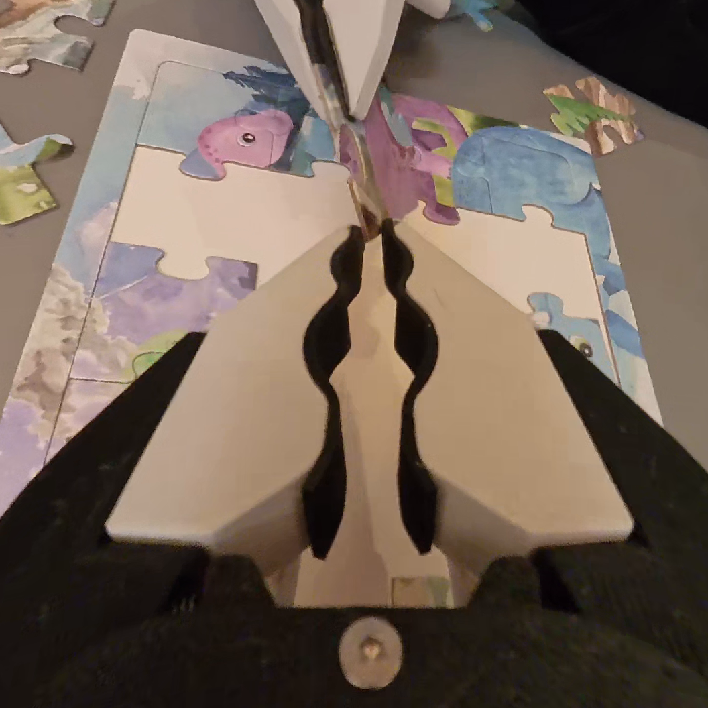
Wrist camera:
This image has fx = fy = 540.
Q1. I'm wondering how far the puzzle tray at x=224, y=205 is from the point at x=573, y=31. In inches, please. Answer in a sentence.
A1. The puzzle tray at x=224, y=205 lies at a distance from the point at x=573, y=31 of about 8.3 in.

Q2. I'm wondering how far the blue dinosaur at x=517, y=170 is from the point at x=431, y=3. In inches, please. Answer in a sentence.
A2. The blue dinosaur at x=517, y=170 lies at a distance from the point at x=431, y=3 of about 3.9 in.

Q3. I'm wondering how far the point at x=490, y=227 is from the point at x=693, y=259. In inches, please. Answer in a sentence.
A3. The point at x=490, y=227 lies at a distance from the point at x=693, y=259 of about 4.3 in.

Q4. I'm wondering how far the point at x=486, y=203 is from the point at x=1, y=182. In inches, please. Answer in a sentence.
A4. The point at x=486, y=203 lies at a distance from the point at x=1, y=182 of about 7.0 in.

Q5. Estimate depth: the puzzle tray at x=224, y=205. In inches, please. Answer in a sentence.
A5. Looking through the camera, the puzzle tray at x=224, y=205 is about 7.5 in away.

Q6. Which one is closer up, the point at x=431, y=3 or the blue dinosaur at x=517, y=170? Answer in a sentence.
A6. Of the point at x=431, y=3 and the blue dinosaur at x=517, y=170, the one in front from the camera's view is the point at x=431, y=3.

